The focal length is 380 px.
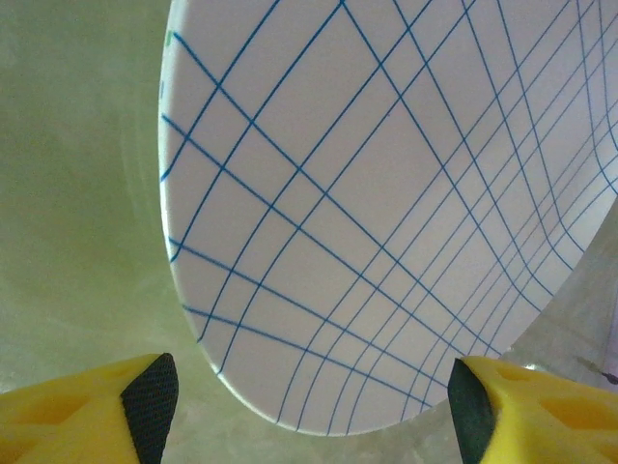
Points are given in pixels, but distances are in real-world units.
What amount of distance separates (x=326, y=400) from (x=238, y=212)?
0.313 feet

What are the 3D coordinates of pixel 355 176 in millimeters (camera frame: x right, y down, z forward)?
(14, -17, 115)

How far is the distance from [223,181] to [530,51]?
0.409ft

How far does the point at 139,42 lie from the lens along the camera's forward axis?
84 mm

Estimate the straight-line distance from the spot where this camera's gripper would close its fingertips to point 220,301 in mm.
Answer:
27

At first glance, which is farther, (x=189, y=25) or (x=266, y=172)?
(x=266, y=172)

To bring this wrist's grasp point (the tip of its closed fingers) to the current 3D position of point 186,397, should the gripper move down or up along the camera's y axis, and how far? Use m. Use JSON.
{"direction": "down", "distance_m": 0.029}

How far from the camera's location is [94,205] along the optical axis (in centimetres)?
9.2

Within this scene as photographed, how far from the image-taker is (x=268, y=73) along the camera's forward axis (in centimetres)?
8.3

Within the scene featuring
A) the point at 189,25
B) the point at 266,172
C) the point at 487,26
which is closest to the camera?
the point at 189,25

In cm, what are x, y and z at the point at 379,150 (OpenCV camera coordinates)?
(2.2, -2.5, 11.6)

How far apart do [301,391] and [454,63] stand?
12.3 centimetres

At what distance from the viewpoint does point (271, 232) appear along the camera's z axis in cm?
10.3

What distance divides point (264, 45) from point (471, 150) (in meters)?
0.10

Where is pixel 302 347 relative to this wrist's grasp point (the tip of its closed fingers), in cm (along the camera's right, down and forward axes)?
(-0.3, 1.0, 3.6)

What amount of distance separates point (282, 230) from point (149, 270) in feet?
0.13

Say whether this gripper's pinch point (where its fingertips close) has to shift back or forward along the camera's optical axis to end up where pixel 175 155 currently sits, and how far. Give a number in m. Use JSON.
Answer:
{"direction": "back", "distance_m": 0.020}

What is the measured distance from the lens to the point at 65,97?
0.08 m

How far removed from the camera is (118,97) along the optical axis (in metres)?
0.09

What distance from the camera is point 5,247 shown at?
0.09 m

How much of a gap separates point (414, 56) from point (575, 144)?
0.13 metres

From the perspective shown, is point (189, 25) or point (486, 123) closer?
point (189, 25)

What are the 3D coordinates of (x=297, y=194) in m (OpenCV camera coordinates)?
(-0.003, -0.010, 0.104)

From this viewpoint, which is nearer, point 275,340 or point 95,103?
point 95,103

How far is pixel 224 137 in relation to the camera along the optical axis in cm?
8.2

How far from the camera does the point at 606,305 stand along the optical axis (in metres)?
0.42

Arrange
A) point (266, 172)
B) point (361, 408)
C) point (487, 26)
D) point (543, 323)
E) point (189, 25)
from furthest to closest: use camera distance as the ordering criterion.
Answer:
point (543, 323) > point (361, 408) > point (487, 26) > point (266, 172) > point (189, 25)
